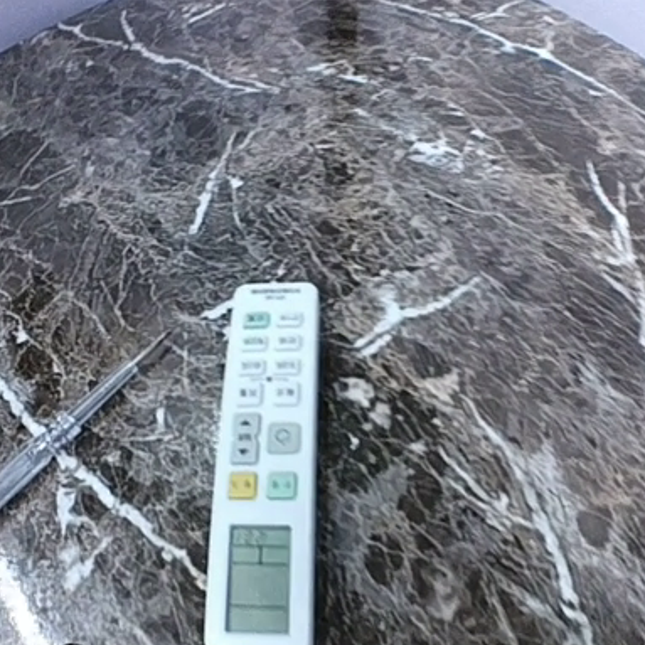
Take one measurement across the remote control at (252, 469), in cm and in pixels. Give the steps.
Real span ≈ 3.6 cm
Edge pixels: (214, 468), (315, 472)
Span in pixels = √((315 − 214)² + (472 − 468)²) = 101 px
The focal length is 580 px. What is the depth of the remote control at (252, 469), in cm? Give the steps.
Distance = focal length × real span ÷ span in pixels = 580 × 3.6 ÷ 101 = 20.7 cm
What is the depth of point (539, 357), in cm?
24.3
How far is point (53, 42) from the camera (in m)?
0.407
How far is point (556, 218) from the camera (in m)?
0.281
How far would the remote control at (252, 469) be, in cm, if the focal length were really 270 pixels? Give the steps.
Distance = focal length × real span ÷ span in pixels = 270 × 3.6 ÷ 101 = 9.6 cm
